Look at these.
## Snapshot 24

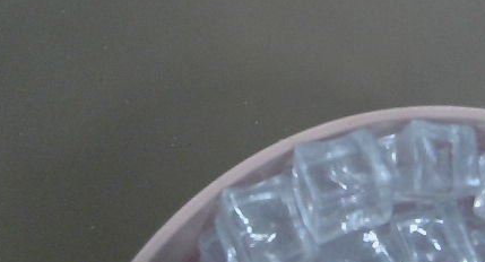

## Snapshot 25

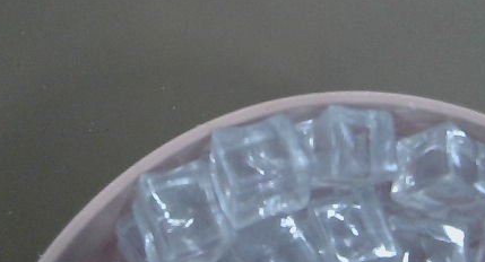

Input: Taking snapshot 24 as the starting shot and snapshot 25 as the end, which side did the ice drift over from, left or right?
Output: right
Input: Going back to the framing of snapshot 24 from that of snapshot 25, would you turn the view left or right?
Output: left
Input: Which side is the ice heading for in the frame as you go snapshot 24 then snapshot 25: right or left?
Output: left
